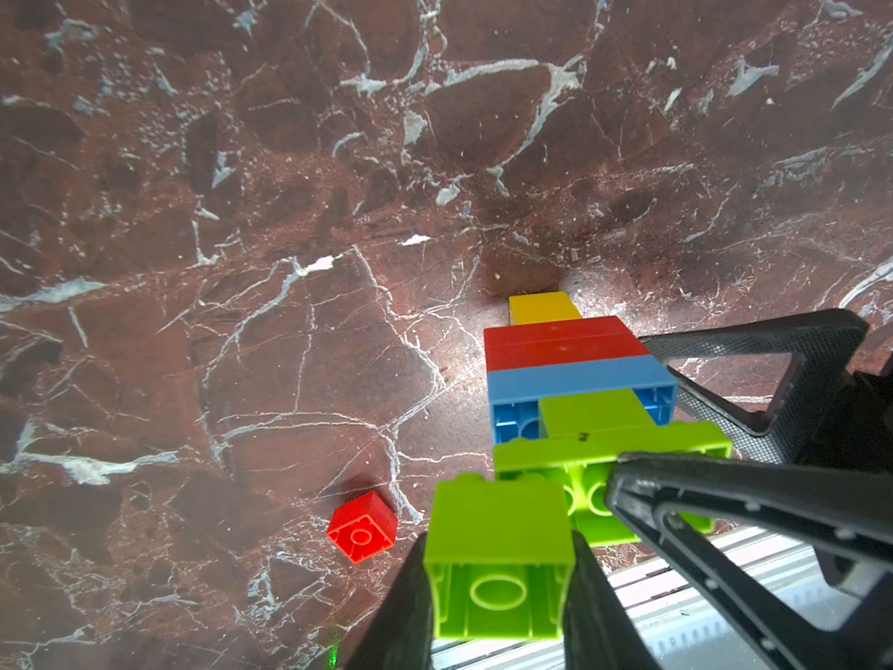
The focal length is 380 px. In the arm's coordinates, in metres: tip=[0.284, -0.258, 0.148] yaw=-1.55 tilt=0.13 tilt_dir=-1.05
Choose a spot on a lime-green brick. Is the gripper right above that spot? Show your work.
Lime-green brick: at (500, 522)
Where the gripper would land: (500, 547)
Error right in the picture ≈ -0.001 m
Error up in the picture ≈ 0.015 m
Picture right, in the arm's axes = (cos(yaw), sin(yaw)) = (cos(-1.55), sin(-1.55)) = (0.021, -1.000)
Picture up, in the arm's axes = (-sin(yaw), cos(yaw)) = (1.000, 0.021)
Move = error right × picture right + error up × picture up = -0.001 × (0.021, -1.000) + 0.015 × (1.000, 0.021) = (0.015, 0.001) m
Goal = tip + move = (0.284, -0.258) + (0.015, 0.001) = (0.299, -0.257) m
Length of the move = √(0.015² + 0.001²) = 0.015 m
Lined up (within 0.02 m)? 0.015 < 0.02, so yes
